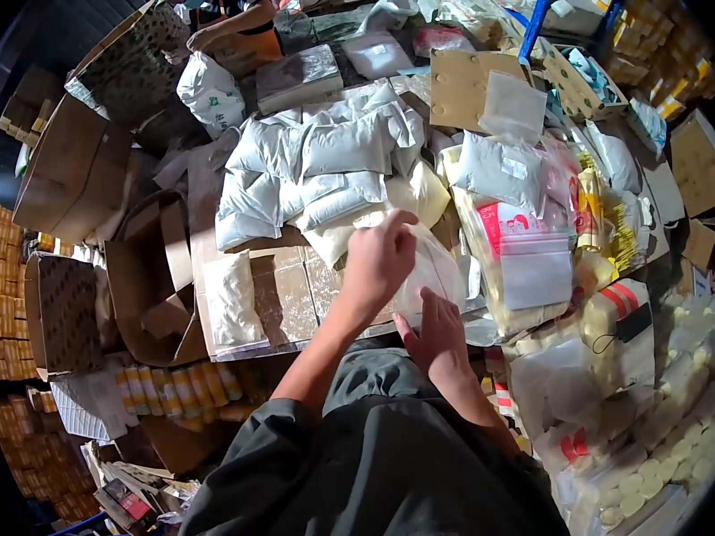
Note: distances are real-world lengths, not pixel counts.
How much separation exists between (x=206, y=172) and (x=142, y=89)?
64.6 centimetres

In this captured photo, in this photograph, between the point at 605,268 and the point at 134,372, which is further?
the point at 134,372

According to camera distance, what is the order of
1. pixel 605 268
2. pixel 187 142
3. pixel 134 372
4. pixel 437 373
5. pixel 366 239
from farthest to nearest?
pixel 187 142
pixel 134 372
pixel 605 268
pixel 437 373
pixel 366 239

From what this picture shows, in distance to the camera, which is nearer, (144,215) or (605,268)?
(605,268)

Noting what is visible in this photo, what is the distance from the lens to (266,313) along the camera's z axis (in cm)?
83.1

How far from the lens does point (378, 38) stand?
2.971 ft

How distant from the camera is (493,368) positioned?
1093mm

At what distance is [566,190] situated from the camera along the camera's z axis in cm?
58.0

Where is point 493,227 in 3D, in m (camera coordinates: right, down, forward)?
(0.364, -0.106, 0.666)

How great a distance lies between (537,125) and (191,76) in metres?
1.180

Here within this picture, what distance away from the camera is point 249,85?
3.242 feet

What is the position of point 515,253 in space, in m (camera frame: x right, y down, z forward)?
(0.419, -0.037, 0.646)

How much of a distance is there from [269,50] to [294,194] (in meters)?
0.732

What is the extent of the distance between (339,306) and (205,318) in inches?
28.23

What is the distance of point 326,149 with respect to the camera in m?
0.696

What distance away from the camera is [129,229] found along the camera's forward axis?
937 mm

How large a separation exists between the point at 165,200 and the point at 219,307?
0.679 metres

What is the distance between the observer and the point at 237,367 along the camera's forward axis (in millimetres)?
1166

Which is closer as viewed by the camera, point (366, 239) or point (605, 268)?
point (366, 239)

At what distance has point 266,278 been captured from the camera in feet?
2.766

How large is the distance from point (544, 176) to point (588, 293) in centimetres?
40.7

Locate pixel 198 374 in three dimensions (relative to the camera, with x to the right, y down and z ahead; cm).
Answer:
(-72.3, 48.7, 103.7)

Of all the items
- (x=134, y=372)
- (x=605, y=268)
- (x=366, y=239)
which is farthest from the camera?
(x=134, y=372)
